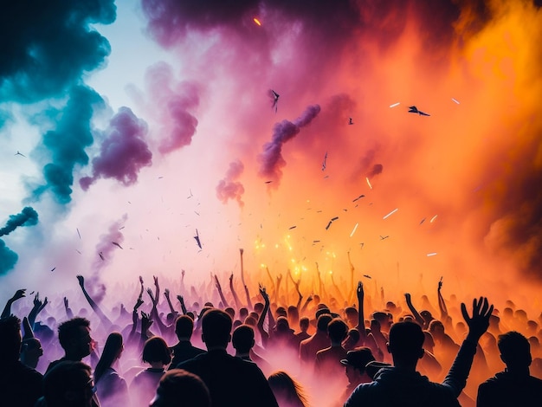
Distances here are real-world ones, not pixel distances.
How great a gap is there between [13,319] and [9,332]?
18cm

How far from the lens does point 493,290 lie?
83.7 ft

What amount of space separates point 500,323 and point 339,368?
8.69 meters

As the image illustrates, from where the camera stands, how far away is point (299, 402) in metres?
3.33

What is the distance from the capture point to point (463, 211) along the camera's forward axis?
3016 cm

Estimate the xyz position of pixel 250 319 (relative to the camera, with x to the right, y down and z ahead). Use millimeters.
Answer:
(-455, 2584, 6832)

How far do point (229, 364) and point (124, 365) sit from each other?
16.9 feet

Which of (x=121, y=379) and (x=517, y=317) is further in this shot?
(x=517, y=317)

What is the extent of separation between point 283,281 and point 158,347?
42.0 metres

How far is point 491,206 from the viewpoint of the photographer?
28172 mm

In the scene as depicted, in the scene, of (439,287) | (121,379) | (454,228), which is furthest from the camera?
(454,228)

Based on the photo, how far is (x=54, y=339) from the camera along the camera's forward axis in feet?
23.8

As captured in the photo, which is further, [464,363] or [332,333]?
[332,333]

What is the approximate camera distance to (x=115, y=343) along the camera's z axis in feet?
12.6

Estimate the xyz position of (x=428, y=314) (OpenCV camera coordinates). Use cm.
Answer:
(399, 282, 776)

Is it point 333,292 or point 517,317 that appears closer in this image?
point 517,317

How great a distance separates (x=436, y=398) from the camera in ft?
7.22

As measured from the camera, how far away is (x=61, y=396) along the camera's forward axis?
1.80 m

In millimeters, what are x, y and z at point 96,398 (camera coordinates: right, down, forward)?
(-1582, 1771, 2771)

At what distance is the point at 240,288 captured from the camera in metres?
36.4

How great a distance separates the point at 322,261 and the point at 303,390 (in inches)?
1661

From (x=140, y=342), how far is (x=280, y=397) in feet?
11.8

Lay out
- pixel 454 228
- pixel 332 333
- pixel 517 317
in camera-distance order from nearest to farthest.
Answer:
1. pixel 332 333
2. pixel 517 317
3. pixel 454 228
